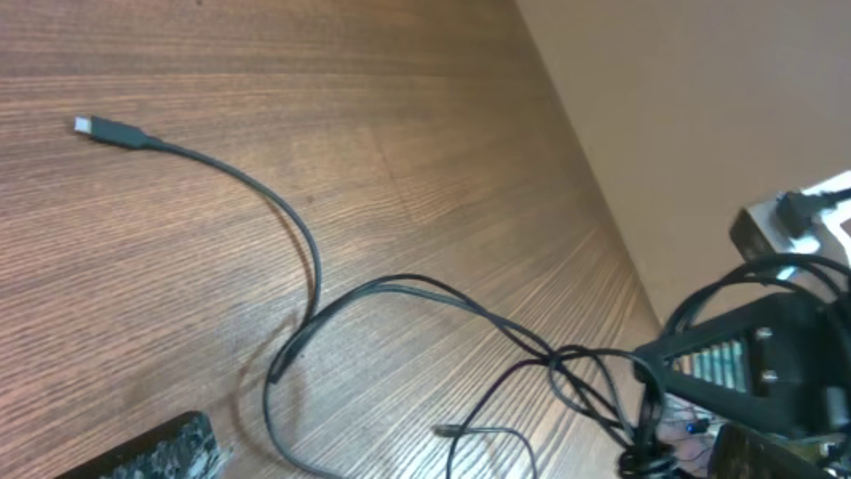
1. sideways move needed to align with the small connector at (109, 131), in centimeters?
left 19.2
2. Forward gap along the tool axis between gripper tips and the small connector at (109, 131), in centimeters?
20.3
